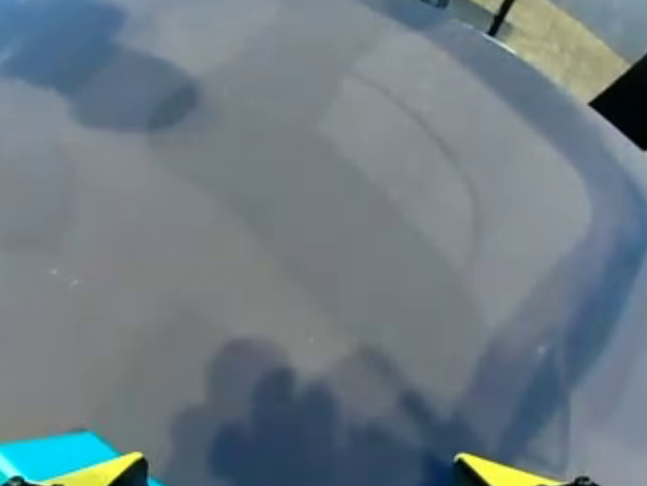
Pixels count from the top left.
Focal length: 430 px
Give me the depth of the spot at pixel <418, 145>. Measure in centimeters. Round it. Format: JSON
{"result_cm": 43}
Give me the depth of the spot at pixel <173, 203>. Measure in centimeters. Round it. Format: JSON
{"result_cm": 38}
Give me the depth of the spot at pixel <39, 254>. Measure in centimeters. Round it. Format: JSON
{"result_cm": 35}
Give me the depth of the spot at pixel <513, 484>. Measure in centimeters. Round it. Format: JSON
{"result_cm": 9}
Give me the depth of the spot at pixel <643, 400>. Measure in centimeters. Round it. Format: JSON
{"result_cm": 36}
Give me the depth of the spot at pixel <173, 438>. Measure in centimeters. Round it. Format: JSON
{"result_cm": 31}
